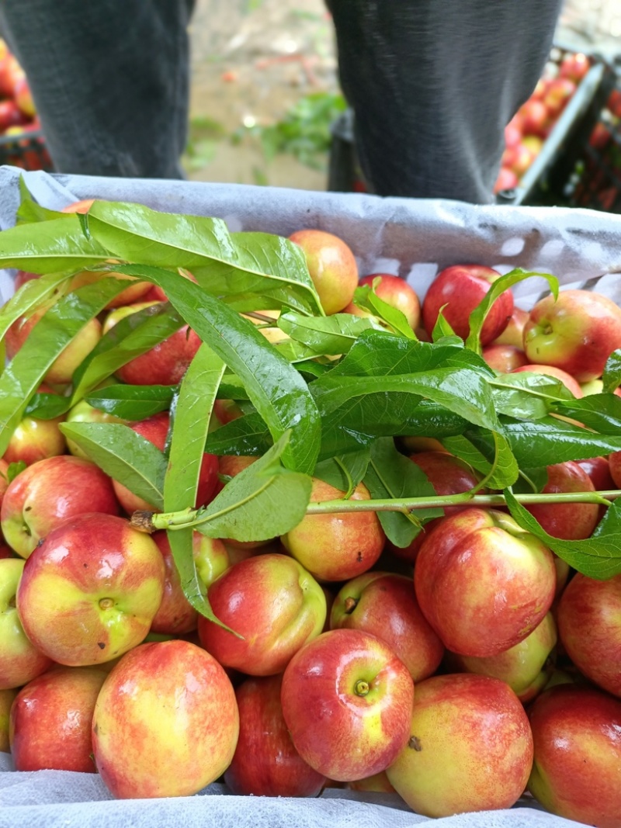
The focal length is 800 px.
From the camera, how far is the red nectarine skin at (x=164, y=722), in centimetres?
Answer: Approximately 32.4 centimetres
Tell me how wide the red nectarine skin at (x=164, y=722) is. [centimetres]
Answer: Approximately 6.0 centimetres
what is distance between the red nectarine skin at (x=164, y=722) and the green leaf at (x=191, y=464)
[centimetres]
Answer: Approximately 10.5 centimetres
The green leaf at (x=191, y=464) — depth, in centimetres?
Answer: Approximately 33.2 centimetres
